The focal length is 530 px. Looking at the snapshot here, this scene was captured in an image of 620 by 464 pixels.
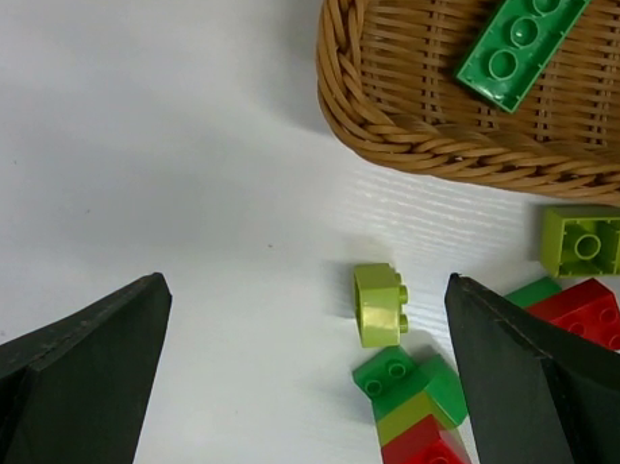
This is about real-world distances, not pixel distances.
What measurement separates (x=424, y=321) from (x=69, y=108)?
8.31 inches

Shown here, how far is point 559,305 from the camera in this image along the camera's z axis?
25.7 cm

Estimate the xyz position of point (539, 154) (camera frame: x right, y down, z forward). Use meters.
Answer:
(0.092, -0.031, 0.207)

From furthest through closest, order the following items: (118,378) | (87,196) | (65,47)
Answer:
1. (87,196)
2. (65,47)
3. (118,378)

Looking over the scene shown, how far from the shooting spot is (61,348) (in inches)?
3.72

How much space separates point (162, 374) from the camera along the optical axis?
0.30 metres

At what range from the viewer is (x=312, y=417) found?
30.8 cm

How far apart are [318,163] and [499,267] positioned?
4.43 inches

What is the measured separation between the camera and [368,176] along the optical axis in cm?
26.4

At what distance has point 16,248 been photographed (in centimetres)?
27.4

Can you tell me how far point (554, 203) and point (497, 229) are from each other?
0.03m

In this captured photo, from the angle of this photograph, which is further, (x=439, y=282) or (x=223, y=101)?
(x=439, y=282)

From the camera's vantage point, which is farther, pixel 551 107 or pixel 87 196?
pixel 87 196

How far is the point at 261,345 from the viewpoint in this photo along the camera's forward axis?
29.3cm

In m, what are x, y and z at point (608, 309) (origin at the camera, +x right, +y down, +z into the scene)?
(0.143, 0.037, 0.247)

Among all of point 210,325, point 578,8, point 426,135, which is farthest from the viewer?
point 210,325

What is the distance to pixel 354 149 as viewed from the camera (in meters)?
0.20

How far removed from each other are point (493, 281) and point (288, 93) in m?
0.15

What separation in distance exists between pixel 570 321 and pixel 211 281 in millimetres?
181

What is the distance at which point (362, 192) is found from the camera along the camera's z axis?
0.876ft

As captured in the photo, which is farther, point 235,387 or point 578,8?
point 235,387

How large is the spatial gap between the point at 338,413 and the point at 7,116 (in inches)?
9.17

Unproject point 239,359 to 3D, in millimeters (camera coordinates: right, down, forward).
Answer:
(-39, 70, 296)
